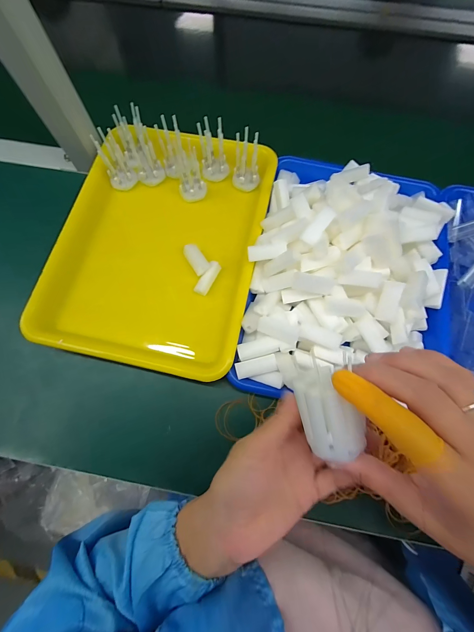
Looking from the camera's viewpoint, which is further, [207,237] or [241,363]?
[207,237]

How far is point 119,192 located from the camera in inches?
15.53

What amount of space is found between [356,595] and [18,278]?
0.58 metres

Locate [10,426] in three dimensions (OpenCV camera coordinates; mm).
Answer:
(-270, 132, 327)

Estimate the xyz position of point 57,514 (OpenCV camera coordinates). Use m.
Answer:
(-0.514, 0.567, 0.782)

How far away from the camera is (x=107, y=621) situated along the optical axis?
21.2 cm

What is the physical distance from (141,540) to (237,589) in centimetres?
8.5

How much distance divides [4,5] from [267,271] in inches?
13.71

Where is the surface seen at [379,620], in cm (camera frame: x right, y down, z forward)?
(10.4, 22.2, 19.9)

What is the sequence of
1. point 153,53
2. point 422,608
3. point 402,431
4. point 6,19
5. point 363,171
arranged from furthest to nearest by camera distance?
1. point 153,53
2. point 363,171
3. point 6,19
4. point 422,608
5. point 402,431

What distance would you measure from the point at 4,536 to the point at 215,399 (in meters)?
0.96

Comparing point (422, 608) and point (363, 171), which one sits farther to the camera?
point (363, 171)

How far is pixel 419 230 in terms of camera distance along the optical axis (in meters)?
0.34

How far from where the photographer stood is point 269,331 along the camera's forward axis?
300 millimetres

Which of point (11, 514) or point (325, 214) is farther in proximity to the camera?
point (11, 514)

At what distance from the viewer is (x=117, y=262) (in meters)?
0.37

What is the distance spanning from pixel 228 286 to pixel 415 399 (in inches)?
9.41

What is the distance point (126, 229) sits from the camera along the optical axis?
1.258 feet

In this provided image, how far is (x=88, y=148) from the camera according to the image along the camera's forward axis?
1.256 ft

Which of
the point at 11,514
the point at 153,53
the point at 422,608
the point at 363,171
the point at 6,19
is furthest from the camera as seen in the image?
the point at 153,53

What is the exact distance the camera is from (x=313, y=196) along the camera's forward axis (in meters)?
0.32

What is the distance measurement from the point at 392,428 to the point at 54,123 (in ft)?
1.60

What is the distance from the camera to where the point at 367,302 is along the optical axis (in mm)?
323
